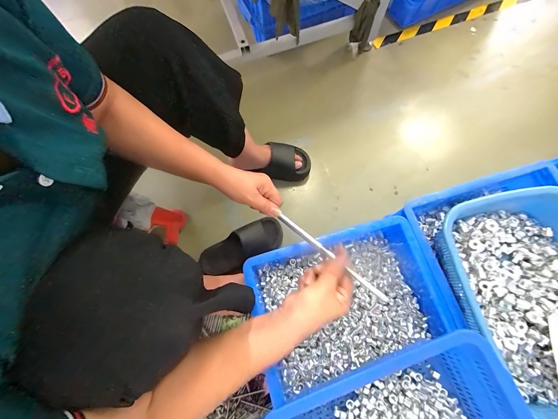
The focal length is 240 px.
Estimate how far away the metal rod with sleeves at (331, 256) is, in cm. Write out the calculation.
Endpoints: (278, 215), (388, 301)
True size ≈ 20.9 cm
Size in the image = √((388 - 278)² + (301 - 215)²) = 140 px
Distance = focal length × true size / size in the image = 240 × 20.9 / 140 = 35.8 cm
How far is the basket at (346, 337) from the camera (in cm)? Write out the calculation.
Endpoints: (264, 375), (451, 312)
True size ≈ 35.6 cm
Size in the image = √((451 - 264)² + (375 - 312)²) = 197 px
Distance = focal length × true size / size in the image = 240 × 35.6 / 197 = 43.4 cm
